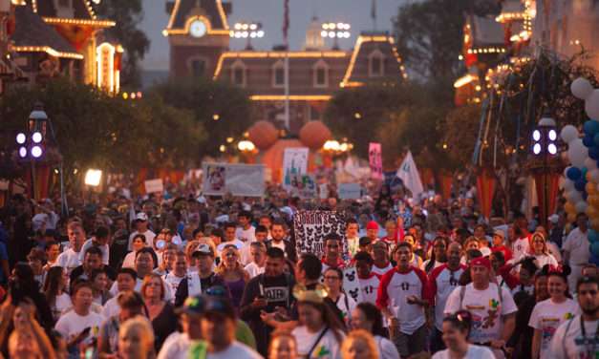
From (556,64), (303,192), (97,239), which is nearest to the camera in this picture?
(97,239)

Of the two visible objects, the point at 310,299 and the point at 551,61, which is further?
the point at 551,61

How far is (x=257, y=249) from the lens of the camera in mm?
16344

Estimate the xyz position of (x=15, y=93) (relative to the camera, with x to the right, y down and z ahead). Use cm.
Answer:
(-845, -258, 4384)

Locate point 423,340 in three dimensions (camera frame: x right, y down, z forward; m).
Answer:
(1.26, 1.63, 14.95)

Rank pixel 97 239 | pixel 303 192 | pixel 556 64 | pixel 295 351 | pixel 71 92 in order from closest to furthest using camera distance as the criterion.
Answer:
pixel 295 351
pixel 97 239
pixel 556 64
pixel 303 192
pixel 71 92

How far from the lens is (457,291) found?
13.5 metres

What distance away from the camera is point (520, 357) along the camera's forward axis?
1368 cm

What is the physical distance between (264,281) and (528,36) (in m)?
42.5

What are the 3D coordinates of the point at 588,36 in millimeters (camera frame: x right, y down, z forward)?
(7889, -3905, 40250)

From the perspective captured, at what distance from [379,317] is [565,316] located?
2.45 meters

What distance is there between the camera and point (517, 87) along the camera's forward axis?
3262 centimetres

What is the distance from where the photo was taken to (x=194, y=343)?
884 cm

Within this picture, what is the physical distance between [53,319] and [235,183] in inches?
889

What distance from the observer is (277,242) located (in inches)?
770

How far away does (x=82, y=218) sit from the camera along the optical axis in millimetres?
24875

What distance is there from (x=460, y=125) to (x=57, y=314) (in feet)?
107

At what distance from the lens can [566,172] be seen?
2411cm

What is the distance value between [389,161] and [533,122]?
4394 cm

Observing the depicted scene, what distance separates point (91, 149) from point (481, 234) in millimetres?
25295

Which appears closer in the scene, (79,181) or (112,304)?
(112,304)

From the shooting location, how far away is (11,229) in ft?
80.0

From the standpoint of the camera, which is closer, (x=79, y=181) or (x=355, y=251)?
(x=355, y=251)
